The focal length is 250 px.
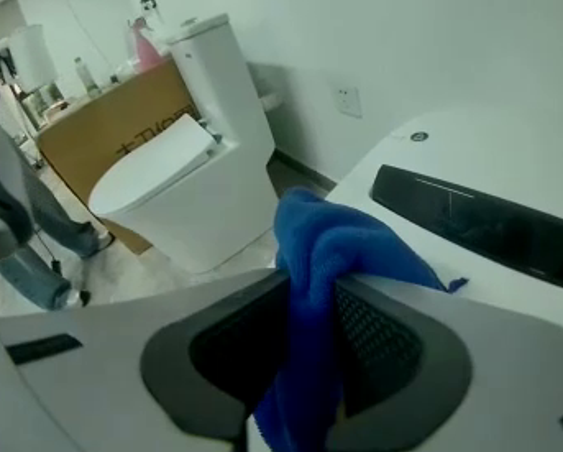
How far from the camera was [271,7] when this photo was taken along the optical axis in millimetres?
500

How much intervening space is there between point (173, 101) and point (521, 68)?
103.3cm

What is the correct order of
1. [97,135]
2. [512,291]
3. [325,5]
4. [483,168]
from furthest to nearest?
[97,135]
[325,5]
[483,168]
[512,291]

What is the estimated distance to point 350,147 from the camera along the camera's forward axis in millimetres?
667

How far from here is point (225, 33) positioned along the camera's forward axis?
0.48 m

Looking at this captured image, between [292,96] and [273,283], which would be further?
[292,96]

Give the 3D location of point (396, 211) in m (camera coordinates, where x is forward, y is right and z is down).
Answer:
(0.238, 0.116, -0.011)

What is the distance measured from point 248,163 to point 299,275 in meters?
0.68

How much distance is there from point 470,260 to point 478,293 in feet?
0.10

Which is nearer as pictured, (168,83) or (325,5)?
(325,5)

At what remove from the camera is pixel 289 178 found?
1.12 metres

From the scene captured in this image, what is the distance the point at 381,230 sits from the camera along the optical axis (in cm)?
10.9

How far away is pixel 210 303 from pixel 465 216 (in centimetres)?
21.4

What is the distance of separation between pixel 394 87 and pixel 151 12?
2281 millimetres

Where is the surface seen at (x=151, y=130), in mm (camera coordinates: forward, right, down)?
(868, -514, -340)

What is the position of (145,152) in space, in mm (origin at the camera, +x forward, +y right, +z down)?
(798, -483, -233)

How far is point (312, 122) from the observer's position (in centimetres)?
74.3

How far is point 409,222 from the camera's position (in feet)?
0.74

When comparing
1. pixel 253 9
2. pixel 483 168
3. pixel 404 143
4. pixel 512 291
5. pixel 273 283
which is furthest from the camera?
pixel 253 9

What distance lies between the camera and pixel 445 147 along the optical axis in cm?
22.8

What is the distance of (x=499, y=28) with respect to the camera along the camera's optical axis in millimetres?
180

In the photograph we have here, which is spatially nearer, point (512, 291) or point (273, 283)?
point (273, 283)
